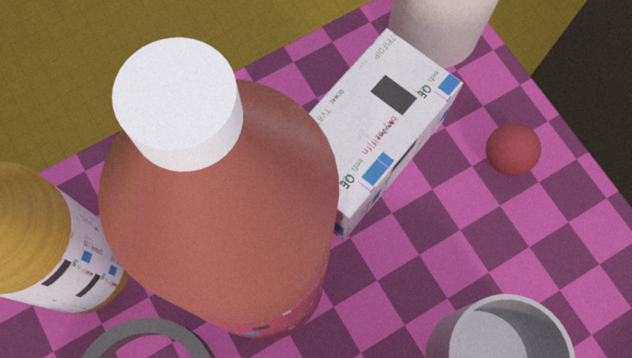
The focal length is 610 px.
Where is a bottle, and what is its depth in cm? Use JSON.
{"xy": [218, 192], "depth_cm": 17.1}
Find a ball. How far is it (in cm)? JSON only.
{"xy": [513, 149], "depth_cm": 43.7}
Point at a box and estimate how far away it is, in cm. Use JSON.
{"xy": [381, 121], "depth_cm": 40.6}
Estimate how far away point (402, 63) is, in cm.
41.9
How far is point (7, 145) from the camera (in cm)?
116.5
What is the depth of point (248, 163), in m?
0.17
